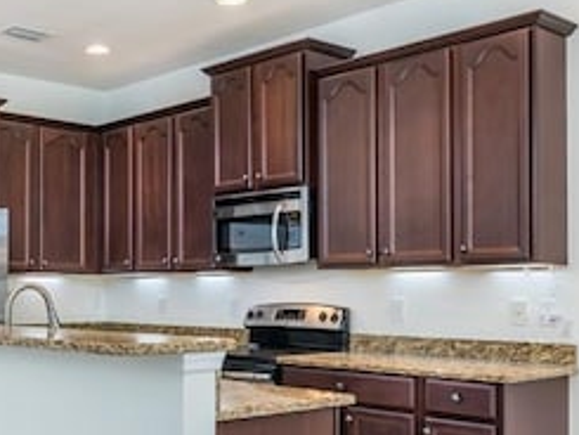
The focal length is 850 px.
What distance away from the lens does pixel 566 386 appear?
164 inches

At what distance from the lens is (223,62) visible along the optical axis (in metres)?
5.70

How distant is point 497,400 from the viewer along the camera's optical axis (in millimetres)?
3739

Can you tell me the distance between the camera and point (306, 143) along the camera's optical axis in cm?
487

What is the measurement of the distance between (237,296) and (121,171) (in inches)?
53.0

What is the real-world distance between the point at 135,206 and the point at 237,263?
3.95 feet

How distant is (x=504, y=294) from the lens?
444 cm

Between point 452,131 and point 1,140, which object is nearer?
point 452,131

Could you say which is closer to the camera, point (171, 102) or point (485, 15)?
point (485, 15)

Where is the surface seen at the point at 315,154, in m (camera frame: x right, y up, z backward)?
(0.13, 0.34, -4.87)

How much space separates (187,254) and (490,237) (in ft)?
7.35

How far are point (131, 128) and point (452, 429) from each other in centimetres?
335

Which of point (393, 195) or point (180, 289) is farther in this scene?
point (180, 289)

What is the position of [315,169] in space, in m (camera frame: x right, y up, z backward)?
(0.13, 0.26, -4.87)

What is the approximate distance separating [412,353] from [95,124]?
350 cm

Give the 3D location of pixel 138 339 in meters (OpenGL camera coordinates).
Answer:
(-0.46, -0.37, -2.54)

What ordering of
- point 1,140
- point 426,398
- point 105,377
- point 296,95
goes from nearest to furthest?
1. point 105,377
2. point 426,398
3. point 296,95
4. point 1,140

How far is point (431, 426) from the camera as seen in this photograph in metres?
3.91

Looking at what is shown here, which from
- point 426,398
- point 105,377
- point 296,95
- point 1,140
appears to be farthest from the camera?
point 1,140

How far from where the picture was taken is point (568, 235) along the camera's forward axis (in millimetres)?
4248

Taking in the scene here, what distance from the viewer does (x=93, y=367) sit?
2640 millimetres

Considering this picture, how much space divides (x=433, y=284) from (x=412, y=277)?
14cm

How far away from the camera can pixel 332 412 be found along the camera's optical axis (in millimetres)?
2837
